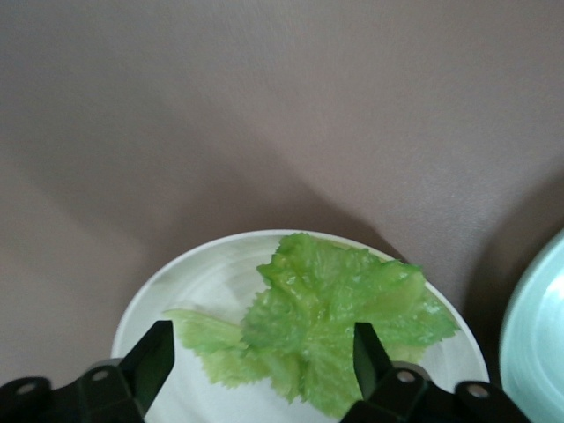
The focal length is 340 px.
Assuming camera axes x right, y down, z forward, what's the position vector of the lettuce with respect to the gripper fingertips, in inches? [0.6, 0.3, 1.1]
